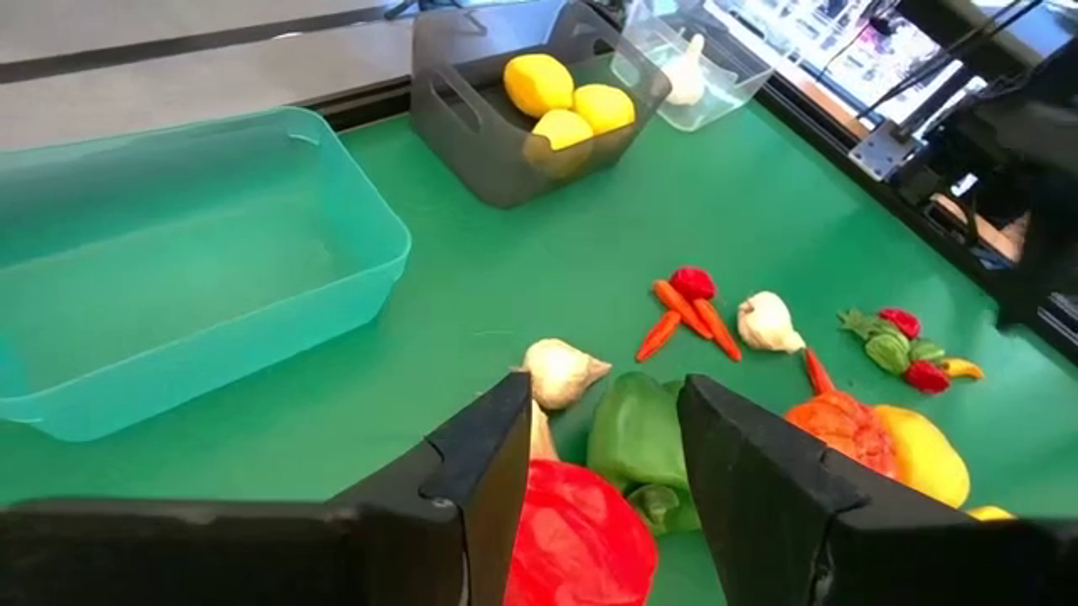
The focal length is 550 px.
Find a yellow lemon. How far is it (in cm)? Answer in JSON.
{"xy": [536, 78], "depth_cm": 47.2}
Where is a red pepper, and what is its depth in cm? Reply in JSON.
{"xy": [927, 377], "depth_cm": 47.0}
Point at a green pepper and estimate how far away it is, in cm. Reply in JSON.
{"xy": [634, 440], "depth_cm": 27.8}
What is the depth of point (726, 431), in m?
0.08
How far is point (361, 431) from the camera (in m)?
0.29
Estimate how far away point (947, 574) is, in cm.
4.3
